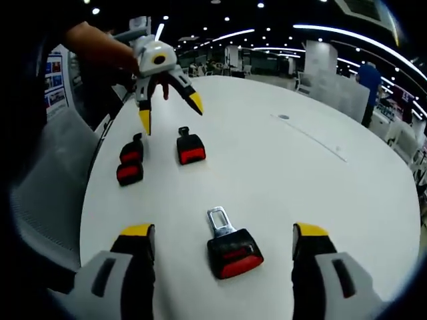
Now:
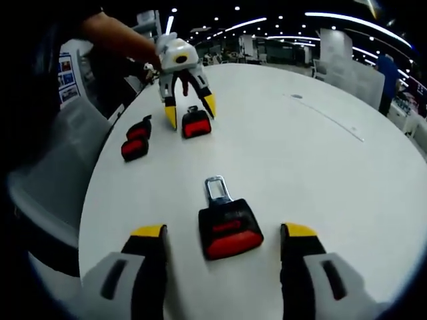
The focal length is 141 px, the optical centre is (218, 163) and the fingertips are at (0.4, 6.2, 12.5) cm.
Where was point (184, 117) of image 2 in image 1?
[178, 141]
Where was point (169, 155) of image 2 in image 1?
[165, 181]
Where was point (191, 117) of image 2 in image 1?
[185, 142]
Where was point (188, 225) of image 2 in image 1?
[194, 248]
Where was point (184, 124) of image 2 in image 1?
[179, 150]
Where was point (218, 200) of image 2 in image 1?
[222, 230]
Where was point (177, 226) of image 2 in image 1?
[184, 250]
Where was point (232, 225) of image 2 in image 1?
[238, 253]
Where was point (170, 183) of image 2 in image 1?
[170, 210]
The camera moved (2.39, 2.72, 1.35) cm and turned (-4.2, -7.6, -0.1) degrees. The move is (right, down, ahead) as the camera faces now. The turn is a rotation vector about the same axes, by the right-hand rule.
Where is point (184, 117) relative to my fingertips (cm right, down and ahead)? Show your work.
Match in image 1: (178, 141)
Lens distortion: too large to triangulate
Depth ≈ 25.7 cm
Right of the camera ≈ -6.5 cm
Down from the camera ≈ -9.0 cm
Offset = (right, down, depth) − fingertips = (-6.5, -9.0, 25.7) − (0.4, 6.2, 12.5) = (-6.9, -15.2, 13.2) cm
Would the fingertips close on that exact spot? no
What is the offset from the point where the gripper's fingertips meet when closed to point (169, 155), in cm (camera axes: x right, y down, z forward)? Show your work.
Match in image 1: (165, 181)
Lens distortion: small
Corrected for the turn = (165, 181) rotated by (4.2, 7.6, 0.1) degrees = (186, 170)
Shift in x = 186 − 169 = 17 px
Pixels from centre = 186 − 218 = -32 px
Depth = (focal length × move right − pixels from centre × move ahead) ÷ shift = (141 × 2.39 − (-32) × 1.35) ÷ 17 = (336.99 − (-43.2)) ÷ 17 = 380.19 ÷ 17 = 22.4 cm
Right of the camera ≈ -8.1 cm
Down from the camera ≈ -1.3 cm
Offset = (right, down, depth) − fingertips = (-8.1, -1.3, 22.4) − (0.4, 6.2, 12.5) = (-8.5, -7.5, 9.9) cm
Would the fingertips close on that exact spot? no
